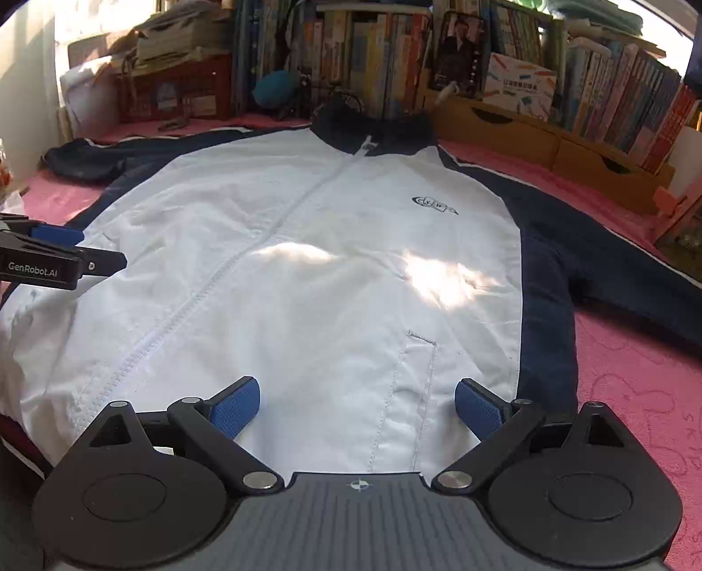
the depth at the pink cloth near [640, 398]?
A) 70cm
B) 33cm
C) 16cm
C
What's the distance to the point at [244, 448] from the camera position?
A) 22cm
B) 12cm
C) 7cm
B
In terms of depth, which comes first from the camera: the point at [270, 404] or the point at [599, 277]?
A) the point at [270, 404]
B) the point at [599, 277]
A
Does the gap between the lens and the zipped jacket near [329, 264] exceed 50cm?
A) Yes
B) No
B
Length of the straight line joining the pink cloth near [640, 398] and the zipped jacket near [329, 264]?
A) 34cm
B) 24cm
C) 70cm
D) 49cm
B
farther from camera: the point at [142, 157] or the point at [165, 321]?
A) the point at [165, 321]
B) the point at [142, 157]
B
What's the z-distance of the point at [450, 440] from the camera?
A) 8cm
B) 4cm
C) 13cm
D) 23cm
C
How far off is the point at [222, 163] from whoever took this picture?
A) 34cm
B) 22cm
A
